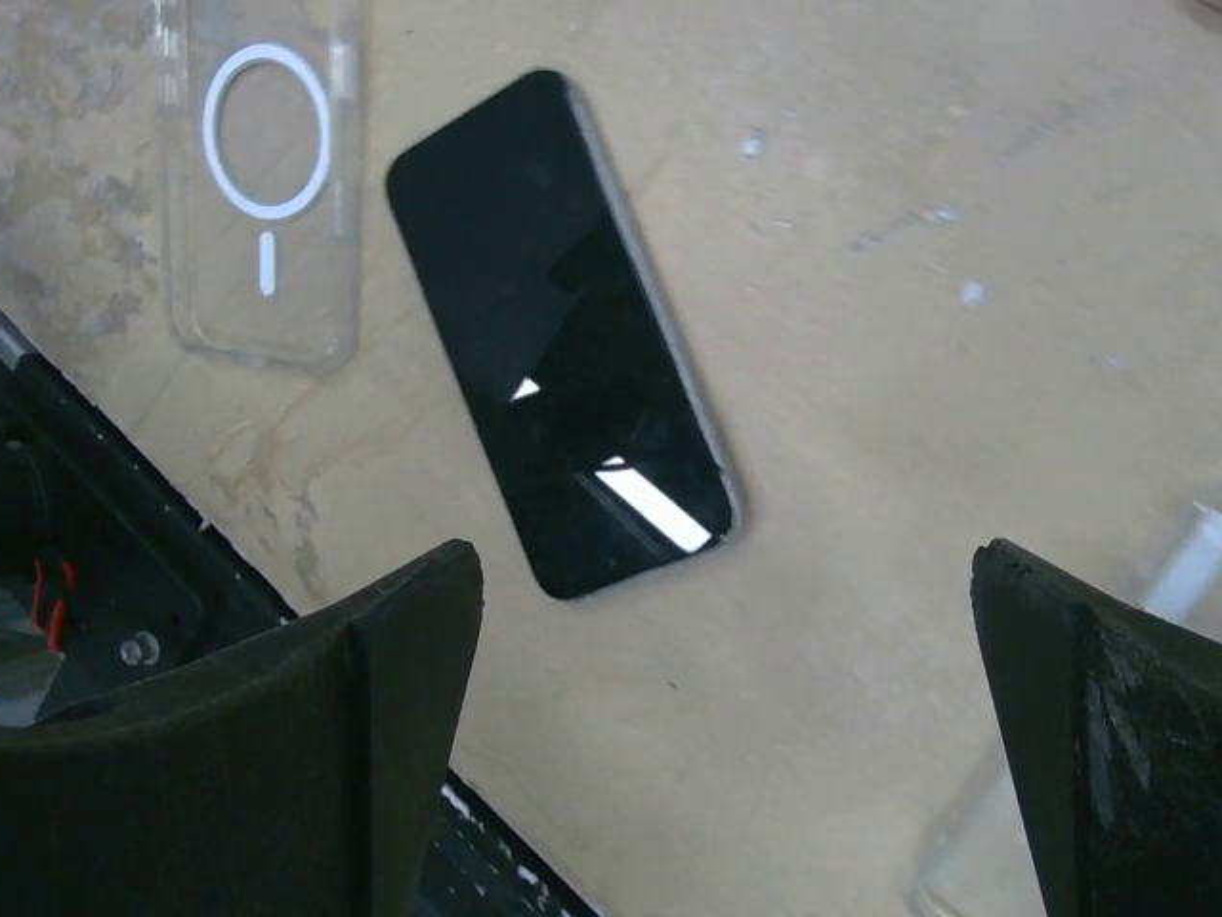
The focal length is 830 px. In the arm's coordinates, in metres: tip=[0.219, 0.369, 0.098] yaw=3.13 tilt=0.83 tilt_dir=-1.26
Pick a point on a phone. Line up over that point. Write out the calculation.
Phone: at (548, 310)
Spot straight below the gripper: (833, 491)
Offset right in the image ≈ -0.082 m
Offset up in the image ≈ 0.051 m
Image right, in the arm's axes = (cos(yaw), sin(yaw)) = (cos(3.13), sin(3.13)) = (-1.000, 0.012)
Image up, in the arm's axes = (-sin(yaw), cos(yaw)) = (-0.012, -1.000)
Move = offset right × image right + offset up × image up = -0.082 × (-1.000, 0.012) + 0.051 × (-0.012, -1.000) = (0.081, -0.052) m
Target = tip + move = (0.219, 0.369) + (0.081, -0.052) = (0.300, 0.317) m
Distance to move = √(0.081² + (-0.052)²) = 0.096 m
Lined up to begin with (within 0.02 m)? 0.096 ≥ 0.02, so no
